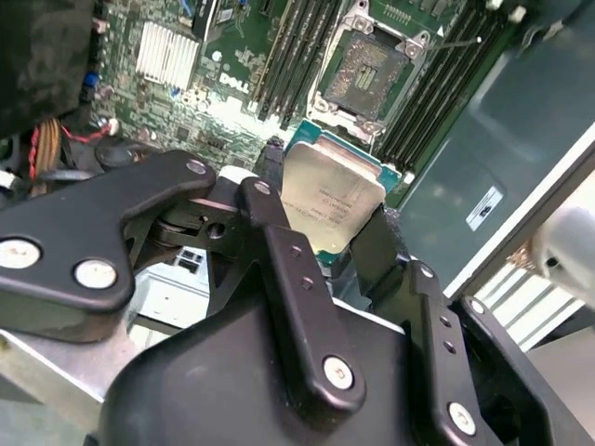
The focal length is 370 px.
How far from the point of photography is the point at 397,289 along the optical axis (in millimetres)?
116

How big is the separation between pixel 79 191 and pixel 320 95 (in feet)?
0.896

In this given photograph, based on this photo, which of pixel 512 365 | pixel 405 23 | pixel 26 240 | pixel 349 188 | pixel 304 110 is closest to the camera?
pixel 26 240

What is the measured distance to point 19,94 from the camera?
0.234m

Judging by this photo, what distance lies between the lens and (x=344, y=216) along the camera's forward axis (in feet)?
0.492

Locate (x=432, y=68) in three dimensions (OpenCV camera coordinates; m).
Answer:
(0.113, -0.126, 0.303)

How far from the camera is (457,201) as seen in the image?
28.2 centimetres

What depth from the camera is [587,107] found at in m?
0.200

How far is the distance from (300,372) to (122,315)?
31 mm

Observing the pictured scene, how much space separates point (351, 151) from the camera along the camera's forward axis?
14.1cm

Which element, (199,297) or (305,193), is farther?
(199,297)

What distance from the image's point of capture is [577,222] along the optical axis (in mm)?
348

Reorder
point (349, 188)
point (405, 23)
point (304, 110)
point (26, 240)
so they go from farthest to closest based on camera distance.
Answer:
point (304, 110), point (405, 23), point (349, 188), point (26, 240)

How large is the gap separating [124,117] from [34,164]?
8.9 centimetres

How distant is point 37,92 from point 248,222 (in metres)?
0.244

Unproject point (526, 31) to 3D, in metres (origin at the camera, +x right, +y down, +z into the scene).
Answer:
(0.175, -0.145, 0.277)

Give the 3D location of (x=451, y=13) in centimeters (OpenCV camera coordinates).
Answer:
(12.0, -16.1, 28.3)

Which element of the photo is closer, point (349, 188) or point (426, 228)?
point (349, 188)

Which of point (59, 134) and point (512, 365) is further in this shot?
point (59, 134)

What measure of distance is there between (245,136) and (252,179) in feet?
0.805

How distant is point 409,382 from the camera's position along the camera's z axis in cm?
7.7

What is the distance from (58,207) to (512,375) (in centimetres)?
10.9

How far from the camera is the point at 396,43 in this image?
294 millimetres
